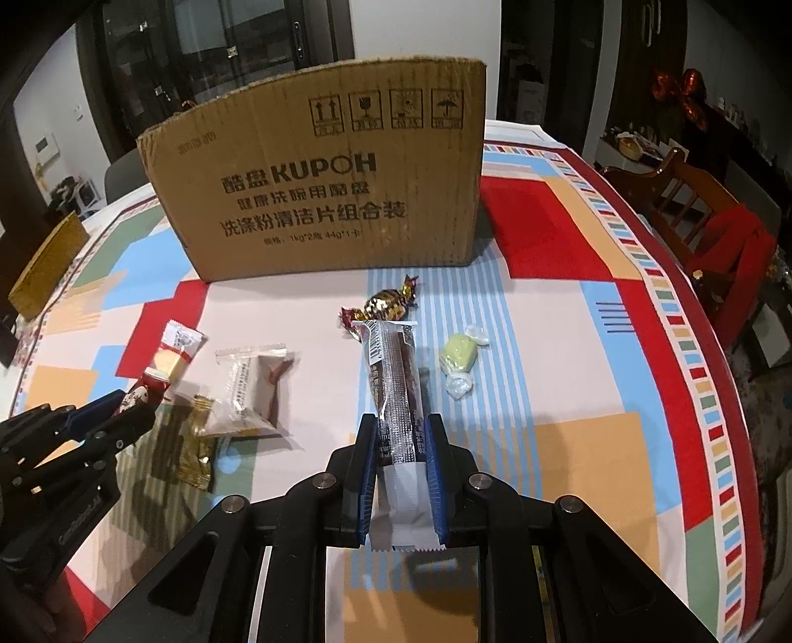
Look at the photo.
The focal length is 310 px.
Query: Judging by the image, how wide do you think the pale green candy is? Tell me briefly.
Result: The width of the pale green candy is 0.020 metres.
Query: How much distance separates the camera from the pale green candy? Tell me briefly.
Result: Looking through the camera, the pale green candy is about 0.175 metres away.
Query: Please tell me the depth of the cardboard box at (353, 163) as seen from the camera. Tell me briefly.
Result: The distance from the camera to the cardboard box at (353, 163) is 0.154 metres.
